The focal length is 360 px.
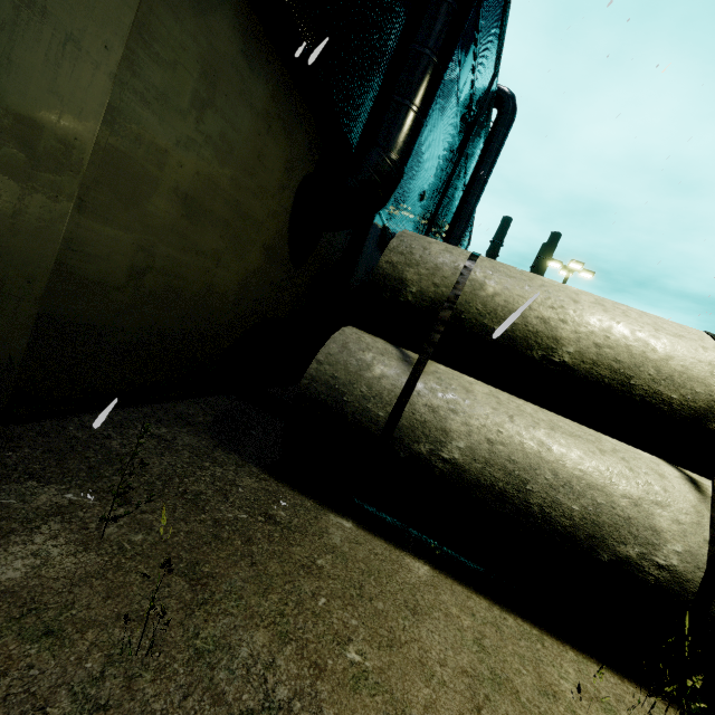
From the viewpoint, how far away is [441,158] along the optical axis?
14.4 meters

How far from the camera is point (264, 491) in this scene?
3.87 m

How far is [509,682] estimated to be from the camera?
2.73 m

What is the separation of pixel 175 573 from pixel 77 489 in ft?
3.65

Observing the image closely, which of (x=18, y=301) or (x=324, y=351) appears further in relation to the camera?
(x=324, y=351)

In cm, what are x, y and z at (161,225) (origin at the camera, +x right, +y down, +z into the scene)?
(-226, -152, 411)

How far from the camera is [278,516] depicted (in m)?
3.53

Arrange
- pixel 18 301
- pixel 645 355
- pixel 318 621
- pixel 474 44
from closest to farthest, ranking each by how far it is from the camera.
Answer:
pixel 318 621
pixel 18 301
pixel 645 355
pixel 474 44

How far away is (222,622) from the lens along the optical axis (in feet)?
7.38

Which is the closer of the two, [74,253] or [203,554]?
[203,554]

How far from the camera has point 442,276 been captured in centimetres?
484

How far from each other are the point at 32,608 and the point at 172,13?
474cm

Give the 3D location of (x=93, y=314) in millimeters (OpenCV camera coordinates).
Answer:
(-2816, -458, 3811)

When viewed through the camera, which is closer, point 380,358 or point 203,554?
point 203,554

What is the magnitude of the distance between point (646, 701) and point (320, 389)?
411 cm

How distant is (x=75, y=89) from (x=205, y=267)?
7.91 feet

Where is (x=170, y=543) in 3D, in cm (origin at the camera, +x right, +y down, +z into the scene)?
(-140, 139, 268)

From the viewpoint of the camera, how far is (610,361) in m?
4.28

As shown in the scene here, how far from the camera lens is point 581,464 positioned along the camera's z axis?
3.66 m

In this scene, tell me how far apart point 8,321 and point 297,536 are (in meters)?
3.08

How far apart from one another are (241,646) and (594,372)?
4.45m

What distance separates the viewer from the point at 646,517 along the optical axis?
3.40 m

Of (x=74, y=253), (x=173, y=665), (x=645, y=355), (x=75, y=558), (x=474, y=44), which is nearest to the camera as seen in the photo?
(x=173, y=665)
